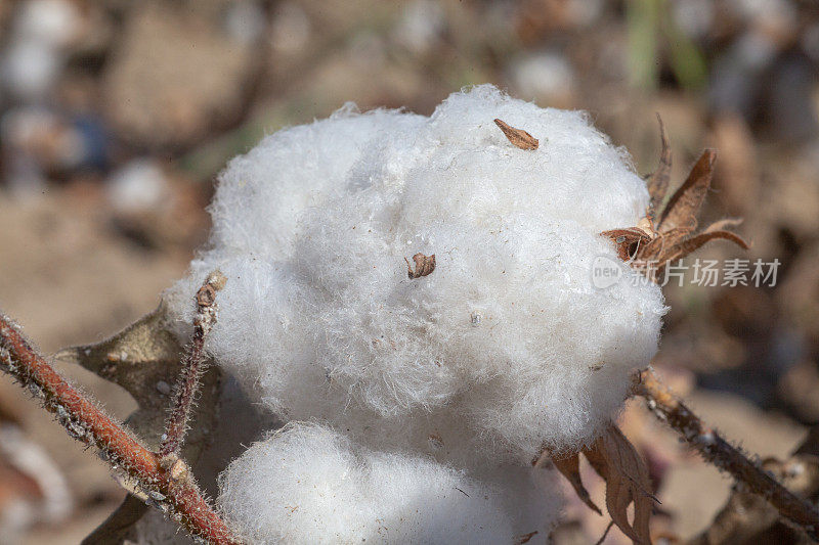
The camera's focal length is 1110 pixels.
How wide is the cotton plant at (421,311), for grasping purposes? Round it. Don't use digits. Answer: Six centimetres.
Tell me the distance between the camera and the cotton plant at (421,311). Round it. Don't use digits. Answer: Fourteen centimetres.
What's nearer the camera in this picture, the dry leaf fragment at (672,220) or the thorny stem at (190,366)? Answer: The thorny stem.
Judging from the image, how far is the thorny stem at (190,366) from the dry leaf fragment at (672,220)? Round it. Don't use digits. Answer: Eight centimetres.
